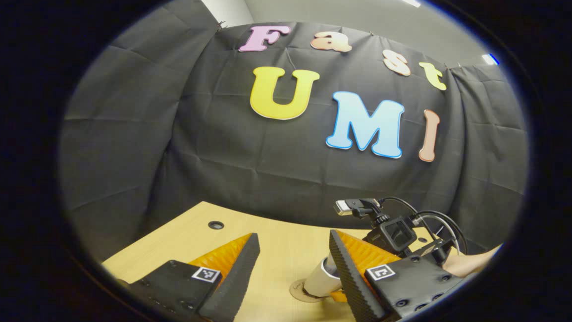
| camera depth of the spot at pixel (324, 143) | 77.1 centimetres |
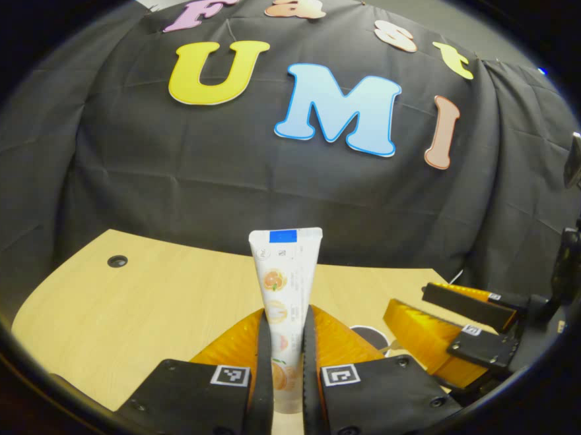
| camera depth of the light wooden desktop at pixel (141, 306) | 31.6 centimetres |
